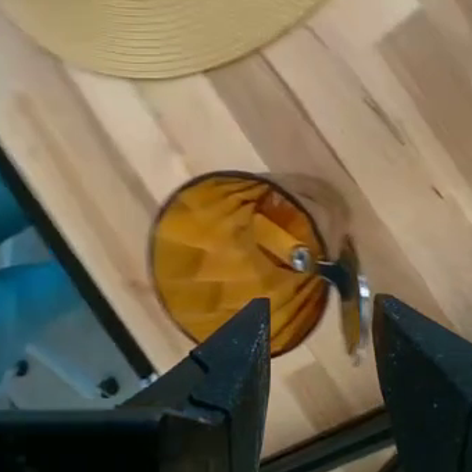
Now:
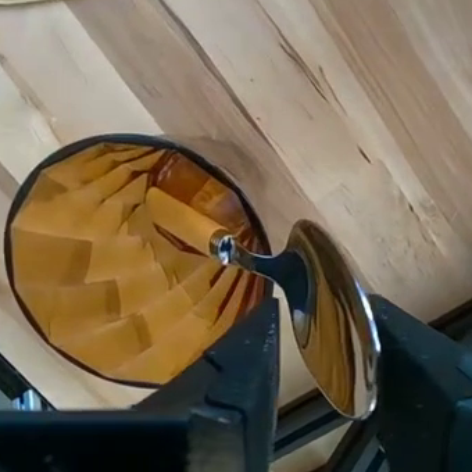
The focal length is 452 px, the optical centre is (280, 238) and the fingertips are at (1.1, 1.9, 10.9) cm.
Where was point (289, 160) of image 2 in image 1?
[371, 195]
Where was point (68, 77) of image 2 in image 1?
[202, 128]
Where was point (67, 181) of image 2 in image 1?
[191, 203]
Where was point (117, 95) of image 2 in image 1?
[237, 142]
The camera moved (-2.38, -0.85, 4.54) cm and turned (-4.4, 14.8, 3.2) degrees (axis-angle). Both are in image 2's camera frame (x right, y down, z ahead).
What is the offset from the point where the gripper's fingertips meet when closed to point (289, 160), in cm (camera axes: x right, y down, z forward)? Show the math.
Same point in image 1: (371, 195)
Lens distortion: small
With the camera's turn undone = (371, 195) rotated by (4.4, -14.8, -3.2) degrees = (250, 159)
Disparity in x = 250 - 289 = -39 px
Pixels from centre = 250 - 280 = -30 px
Depth = (focal length * move right - pixels from centre * move ahead) / disparity = (452 * (-2.38) - (-30) * 4.54) / (-39) = (-1075.76 - (-136.2)) / (-39) = -939.56 / (-39) = 24.1 cm
Right of the camera = (x - centre x) * depth / focal length = (289 - 280) * 24.1 / 452 = 0.5 cm
Down from the camera = (y - centre y) * depth / focal length = (160 - 238) * 24.1 / 452 = -4.2 cm
From the fingertips = (right, down, depth) - fingertips = (0.5, -4.2, 24.1) - (1.1, 1.9, 10.9) = (-0.6, -6.1, 13.2) cm
If I closed now, would that point be between the fingertips? no
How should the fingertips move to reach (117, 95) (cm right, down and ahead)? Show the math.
Same point in image 1: (237, 142)
Lens distortion: small, but there's too little parallax to triangulate reliably
Depth by eye ~ 24.0 cm
Right of the camera = (x - centre x) * depth / focal length = (117 - 280) * 24.0 / 452 = -8.7 cm
Down from the camera = (y - centre y) * depth / focal length = (95 - 238) * 24.0 / 452 = -7.6 cm
From the fingertips = (right, down, depth) - fingertips = (-8.7, -7.6, 24.0) - (1.1, 1.9, 10.9) = (-9.8, -9.5, 13.1) cm
If I closed now, would that point be between the fingertips? no
